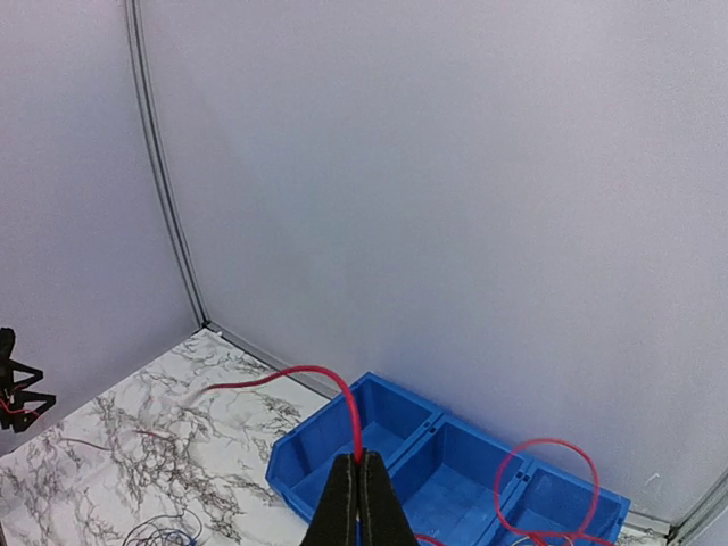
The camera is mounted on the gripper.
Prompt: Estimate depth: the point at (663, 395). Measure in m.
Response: 0.345 m.

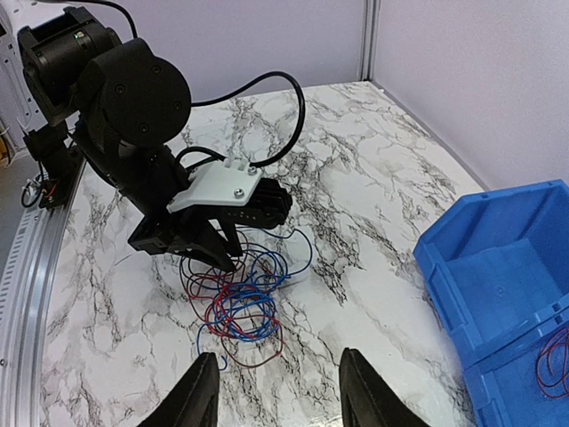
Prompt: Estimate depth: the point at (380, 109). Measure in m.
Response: 0.628 m.

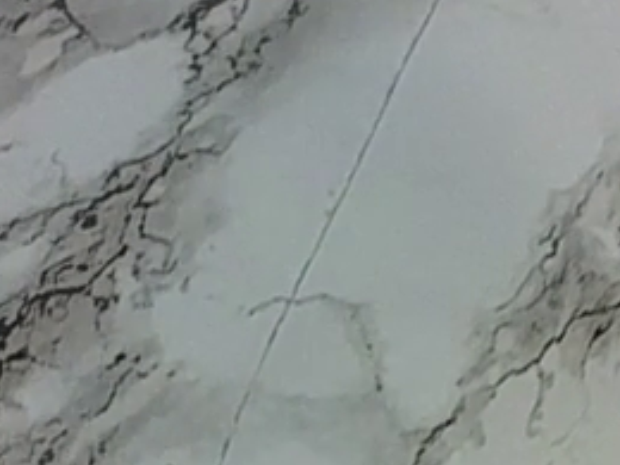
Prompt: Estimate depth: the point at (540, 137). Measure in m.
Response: 0.194 m.

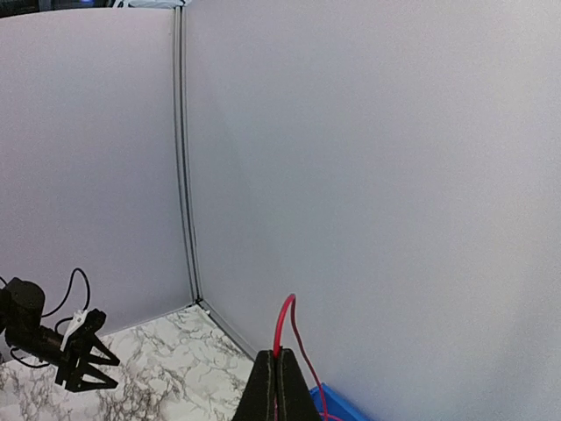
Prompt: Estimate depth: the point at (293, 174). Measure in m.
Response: 0.515 m.

